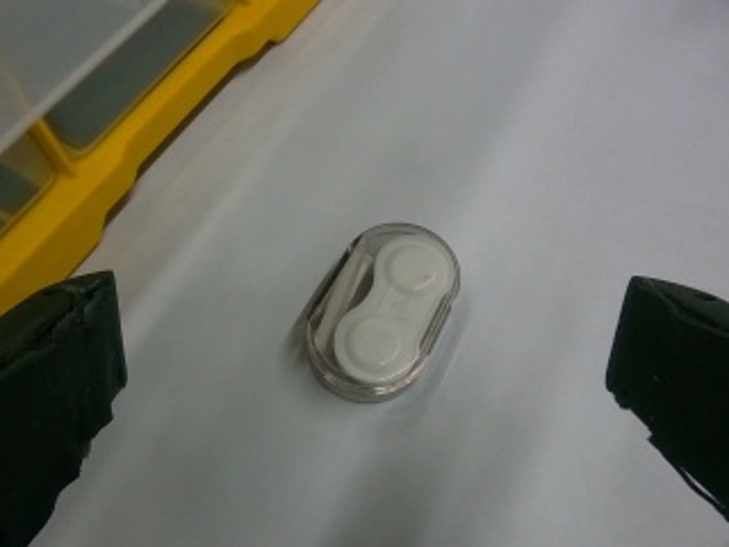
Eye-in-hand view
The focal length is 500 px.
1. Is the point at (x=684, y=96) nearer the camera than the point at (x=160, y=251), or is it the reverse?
point at (x=160, y=251)
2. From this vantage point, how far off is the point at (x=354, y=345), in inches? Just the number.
6.2
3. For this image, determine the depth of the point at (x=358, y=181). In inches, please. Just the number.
8.4
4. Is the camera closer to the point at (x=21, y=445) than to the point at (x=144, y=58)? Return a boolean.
True
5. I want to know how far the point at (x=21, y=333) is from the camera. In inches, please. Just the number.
2.5
